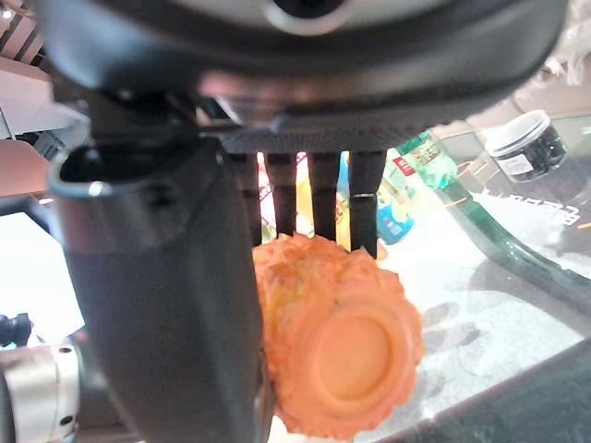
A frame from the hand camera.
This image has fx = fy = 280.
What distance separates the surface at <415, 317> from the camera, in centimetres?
10.0 centimetres
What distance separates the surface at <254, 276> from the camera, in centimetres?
7.0 centimetres
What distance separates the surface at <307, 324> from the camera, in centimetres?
8.6 centimetres
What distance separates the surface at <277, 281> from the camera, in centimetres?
9.2 centimetres
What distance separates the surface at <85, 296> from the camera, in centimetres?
5.2 centimetres
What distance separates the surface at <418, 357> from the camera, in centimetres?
9.8 centimetres
